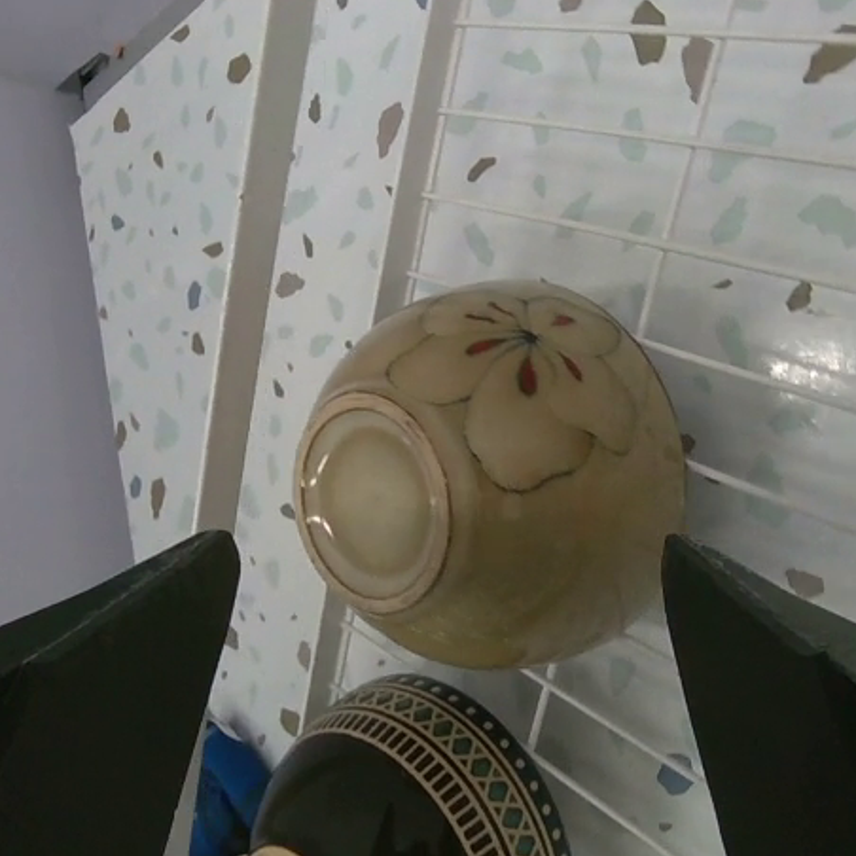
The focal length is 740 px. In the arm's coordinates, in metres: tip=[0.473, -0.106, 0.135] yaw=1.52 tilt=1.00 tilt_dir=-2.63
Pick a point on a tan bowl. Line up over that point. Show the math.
Tan bowl: at (491, 455)
Where the gripper would land: (497, 534)
Offset right in the image: about -0.002 m
Offset up in the image: about 0.017 m
Image right, in the arm's axes = (cos(yaw), sin(yaw)) = (cos(1.52), sin(1.52)) = (0.051, 0.999)
Image up, in the arm's axes = (-sin(yaw), cos(yaw)) = (-0.999, 0.051)
Move = offset right * image right + offset up * image up = -0.002 * (0.051, 0.999) + 0.017 * (-0.999, 0.051) = (-0.017, -0.001) m
Goal = tip + move = (0.473, -0.106) + (-0.017, -0.001) = (0.456, -0.107) m
Length of the move = sqrt((-0.017)^2 + (-0.001)^2) = 0.017 m
Lined up to begin with (within 0.02 m)? 0.017 < 0.02, so yes
